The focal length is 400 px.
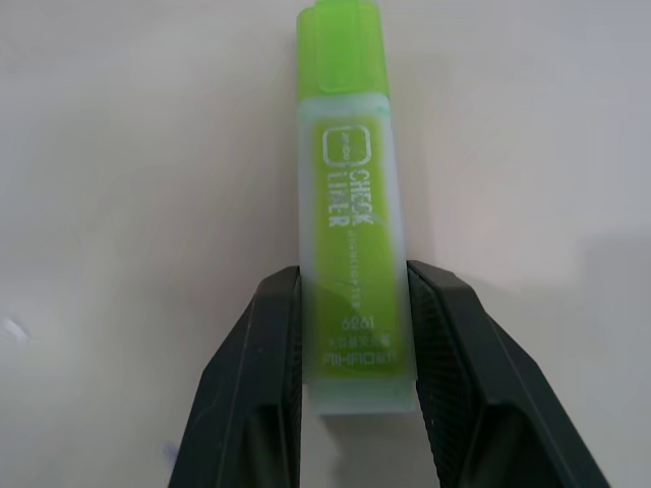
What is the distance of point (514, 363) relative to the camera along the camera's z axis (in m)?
0.06

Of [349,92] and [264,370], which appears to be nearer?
[264,370]

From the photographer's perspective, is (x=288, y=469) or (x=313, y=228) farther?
(x=313, y=228)

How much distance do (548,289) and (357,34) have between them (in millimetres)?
82

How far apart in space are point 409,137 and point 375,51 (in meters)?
0.03

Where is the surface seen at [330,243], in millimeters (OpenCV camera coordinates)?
(2, 0, 85)

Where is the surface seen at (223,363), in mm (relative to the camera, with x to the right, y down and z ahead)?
(-15, 19, 64)

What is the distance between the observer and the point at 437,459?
2.80 inches

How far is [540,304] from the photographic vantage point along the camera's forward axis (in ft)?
0.34

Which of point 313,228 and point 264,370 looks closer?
point 264,370

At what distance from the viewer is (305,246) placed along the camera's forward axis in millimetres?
87

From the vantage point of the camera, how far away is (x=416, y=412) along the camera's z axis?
98 mm

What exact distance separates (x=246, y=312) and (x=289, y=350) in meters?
0.01

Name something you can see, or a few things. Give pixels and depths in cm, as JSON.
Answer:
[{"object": "lime-green marker", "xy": [346, 153], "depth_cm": 9.0}]

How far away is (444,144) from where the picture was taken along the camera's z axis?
116mm

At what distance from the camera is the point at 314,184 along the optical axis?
0.09 m

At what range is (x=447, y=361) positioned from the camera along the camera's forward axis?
6.5 cm

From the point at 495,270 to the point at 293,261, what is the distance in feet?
0.18
